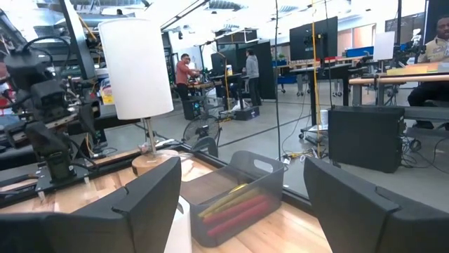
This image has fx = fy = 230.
<question>What's the spacing between the jaw tips and the black tray seen at [235, 193]?
Options: 0.107 m | 0.168 m | 0.263 m | 0.068 m</question>
<answer>0.263 m</answer>
